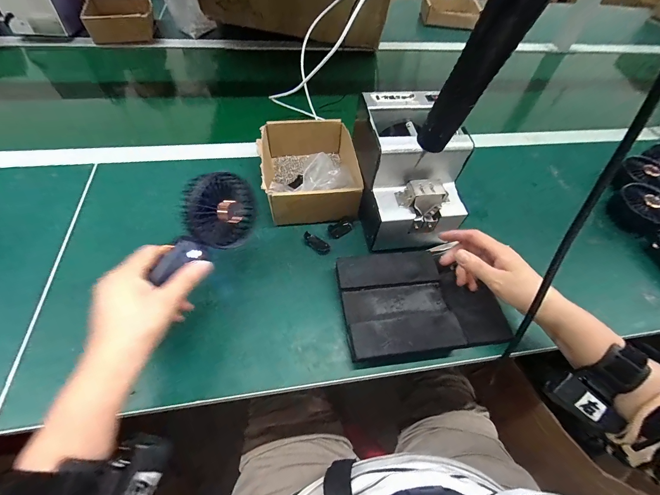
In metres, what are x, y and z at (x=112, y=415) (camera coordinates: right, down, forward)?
(-0.176, 0.136, 0.243)

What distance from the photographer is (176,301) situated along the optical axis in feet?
0.98

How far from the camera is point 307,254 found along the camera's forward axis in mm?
446

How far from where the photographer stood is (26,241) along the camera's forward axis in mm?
451

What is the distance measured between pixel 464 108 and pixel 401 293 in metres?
0.23

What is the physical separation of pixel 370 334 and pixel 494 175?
17.05 inches

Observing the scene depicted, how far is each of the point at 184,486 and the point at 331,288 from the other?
97.5 centimetres

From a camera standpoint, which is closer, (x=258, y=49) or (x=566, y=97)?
(x=258, y=49)

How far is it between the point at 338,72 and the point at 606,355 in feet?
2.99

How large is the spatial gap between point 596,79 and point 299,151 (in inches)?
37.73

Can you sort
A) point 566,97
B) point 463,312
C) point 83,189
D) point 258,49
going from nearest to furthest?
point 463,312, point 83,189, point 258,49, point 566,97

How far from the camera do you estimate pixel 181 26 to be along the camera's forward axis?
2.719ft

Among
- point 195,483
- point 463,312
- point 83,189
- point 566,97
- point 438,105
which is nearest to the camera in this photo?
point 438,105

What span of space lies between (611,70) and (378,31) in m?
0.67

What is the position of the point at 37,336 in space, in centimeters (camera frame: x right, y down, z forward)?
(-36.2, 11.0, 37.3)

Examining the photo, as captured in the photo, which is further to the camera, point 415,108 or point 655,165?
point 655,165

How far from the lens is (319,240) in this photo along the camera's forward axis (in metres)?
0.46

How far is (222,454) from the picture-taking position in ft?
3.36

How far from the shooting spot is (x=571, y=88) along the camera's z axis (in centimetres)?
101.4

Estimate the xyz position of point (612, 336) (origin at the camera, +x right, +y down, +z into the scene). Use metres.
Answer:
(0.303, 0.095, 0.319)

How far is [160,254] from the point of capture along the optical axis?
12.58 inches

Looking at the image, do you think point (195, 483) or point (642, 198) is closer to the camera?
point (642, 198)

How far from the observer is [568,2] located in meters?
0.94
